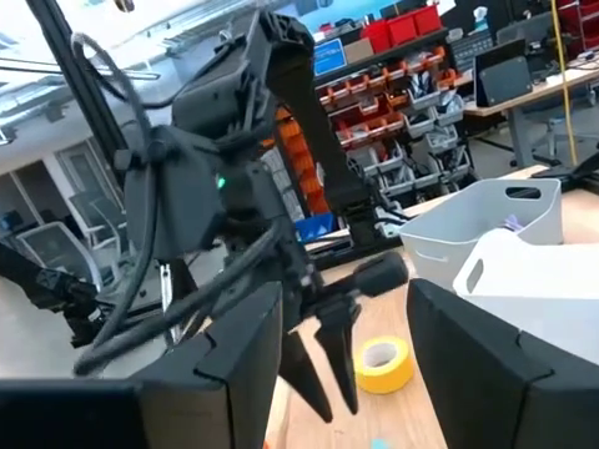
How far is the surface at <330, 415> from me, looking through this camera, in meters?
0.306
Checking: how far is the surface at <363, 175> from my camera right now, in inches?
27.5
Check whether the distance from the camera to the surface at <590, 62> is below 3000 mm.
Yes
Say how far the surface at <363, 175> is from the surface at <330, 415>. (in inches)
18.3
